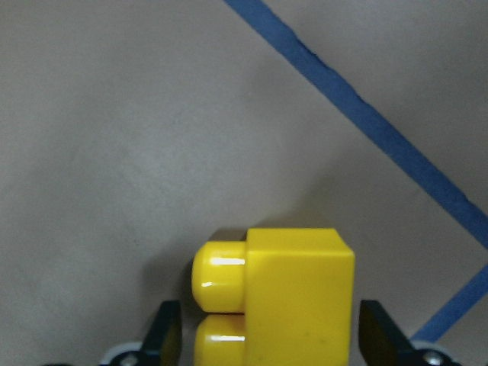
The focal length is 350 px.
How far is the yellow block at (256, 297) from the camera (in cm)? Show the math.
Actual size ~ 5.8 cm
Edges: (195, 297), (351, 297)
Apparent size = 351 - 195 = 156 px
Distance = focal length * actual size / apparent size = 350 * 5.8 / 156 = 13.0 cm
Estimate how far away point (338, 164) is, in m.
0.149
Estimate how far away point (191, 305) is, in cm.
15.8
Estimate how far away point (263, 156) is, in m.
0.148
